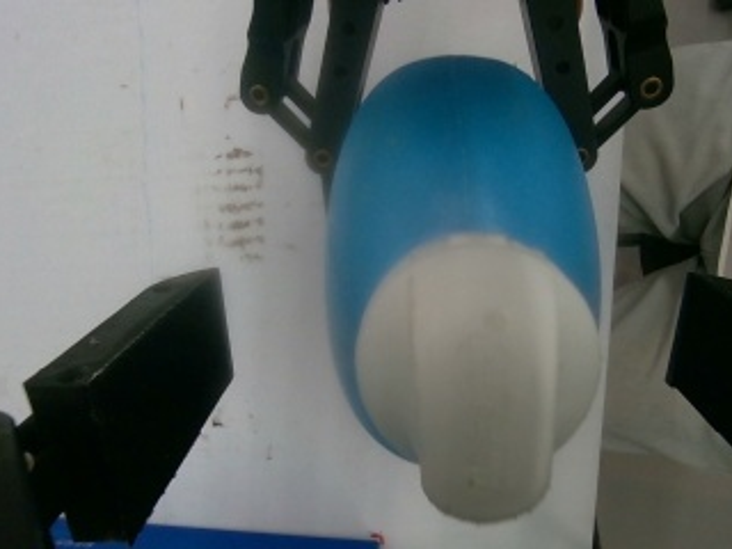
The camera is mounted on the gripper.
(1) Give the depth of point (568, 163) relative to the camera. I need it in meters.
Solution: 0.073
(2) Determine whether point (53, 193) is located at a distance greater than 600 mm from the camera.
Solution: no
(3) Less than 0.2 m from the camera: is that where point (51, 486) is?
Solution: yes
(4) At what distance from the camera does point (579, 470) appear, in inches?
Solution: 12.5
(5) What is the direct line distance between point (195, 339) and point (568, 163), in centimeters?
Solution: 7.9
